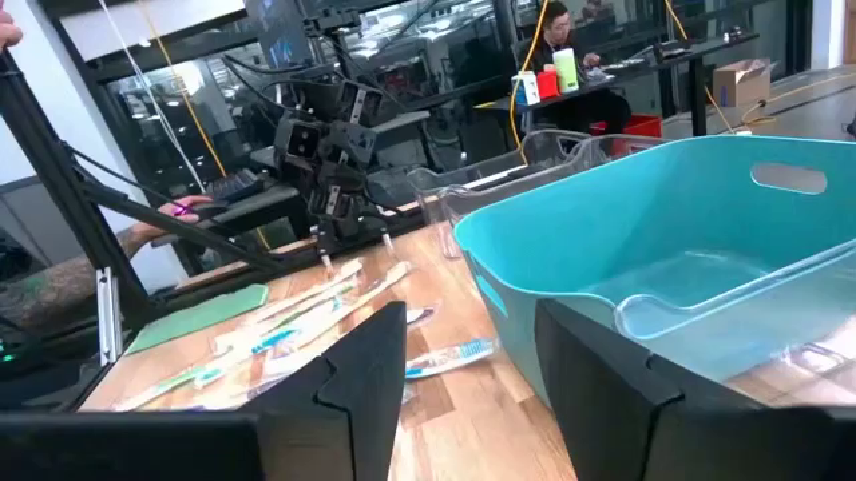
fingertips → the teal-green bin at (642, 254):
38 centimetres.
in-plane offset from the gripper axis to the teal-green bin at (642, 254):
20 centimetres to the right, then 11 centimetres down.
